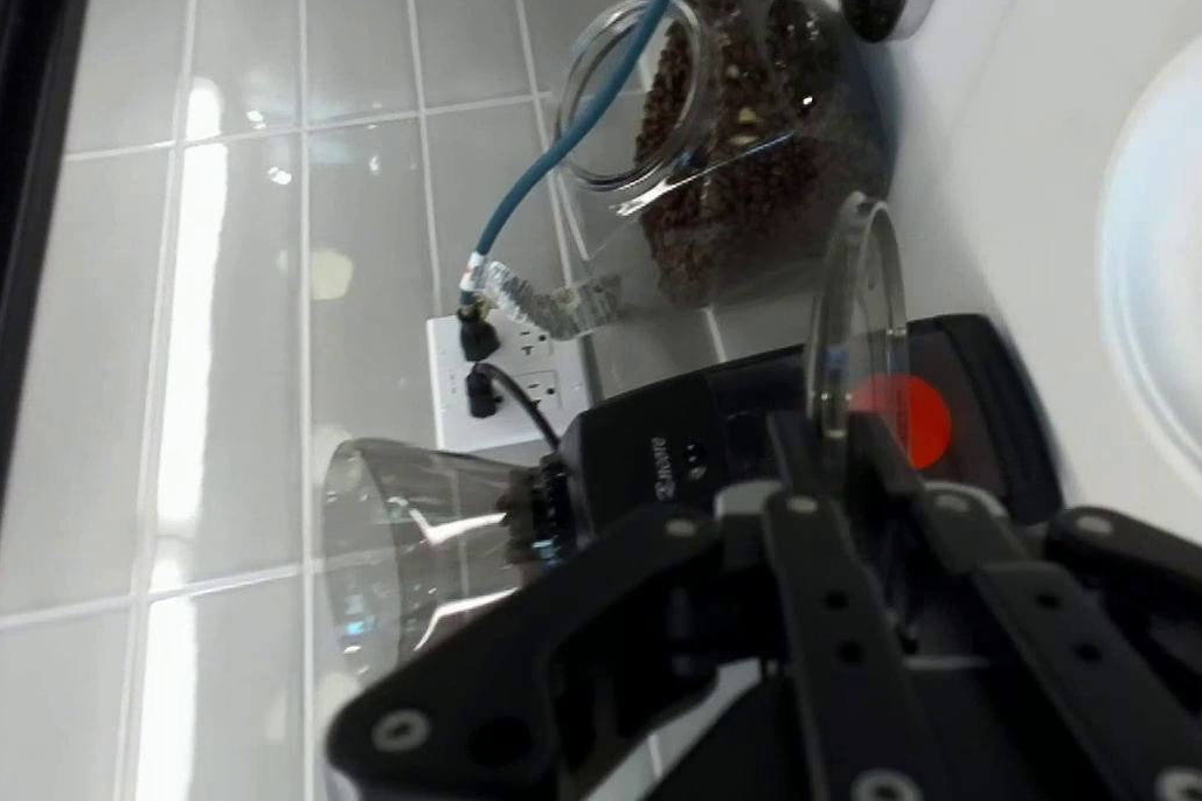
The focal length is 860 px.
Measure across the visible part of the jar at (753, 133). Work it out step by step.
True span ~ 23.4 cm
Edges: (640, 305), (835, 11)
Span in pixels = sqrt((835 - 640)**2 + (305 - 11)**2) = 353 px
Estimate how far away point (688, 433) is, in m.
0.40
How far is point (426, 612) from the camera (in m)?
0.39
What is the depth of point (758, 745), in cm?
8.5
